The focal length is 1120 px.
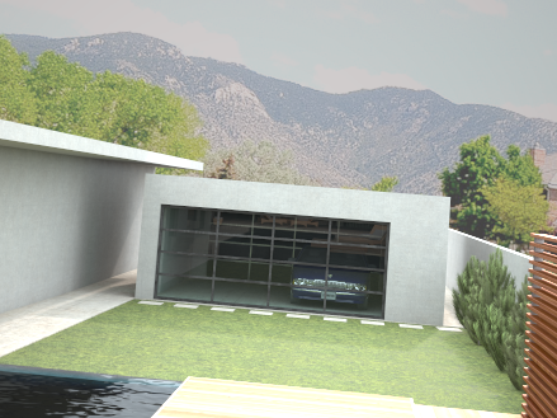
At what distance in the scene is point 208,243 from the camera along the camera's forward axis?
25.4m

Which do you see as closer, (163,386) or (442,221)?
(163,386)

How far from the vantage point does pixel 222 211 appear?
2531 centimetres

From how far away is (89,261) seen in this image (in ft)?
89.2

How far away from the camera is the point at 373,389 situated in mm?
15740

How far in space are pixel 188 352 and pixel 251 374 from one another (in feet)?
6.19

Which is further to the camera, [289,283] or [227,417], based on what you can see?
[289,283]

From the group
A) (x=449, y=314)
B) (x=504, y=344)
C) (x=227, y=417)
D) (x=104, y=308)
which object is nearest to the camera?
(x=227, y=417)

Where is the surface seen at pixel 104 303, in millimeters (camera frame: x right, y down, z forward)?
(-3641, 1938, 23754)

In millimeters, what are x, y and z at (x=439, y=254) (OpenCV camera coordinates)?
(3503, 965, 24892)

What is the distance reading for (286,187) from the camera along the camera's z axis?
82.3 ft

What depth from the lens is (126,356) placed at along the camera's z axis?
1681 cm

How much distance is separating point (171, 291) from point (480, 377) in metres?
9.51

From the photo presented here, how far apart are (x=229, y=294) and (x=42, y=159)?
5.55 meters

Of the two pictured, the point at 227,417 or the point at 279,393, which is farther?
the point at 279,393

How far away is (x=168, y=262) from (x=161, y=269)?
0.73 ft

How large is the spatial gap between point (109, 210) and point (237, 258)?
16.7ft

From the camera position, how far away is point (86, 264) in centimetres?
2696

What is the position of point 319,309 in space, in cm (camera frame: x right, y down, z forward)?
(88, 217, 2524)

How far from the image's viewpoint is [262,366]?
16953mm

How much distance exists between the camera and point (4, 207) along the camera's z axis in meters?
20.1

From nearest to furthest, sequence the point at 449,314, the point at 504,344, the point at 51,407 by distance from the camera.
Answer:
the point at 51,407, the point at 504,344, the point at 449,314

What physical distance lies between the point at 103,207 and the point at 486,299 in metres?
11.4
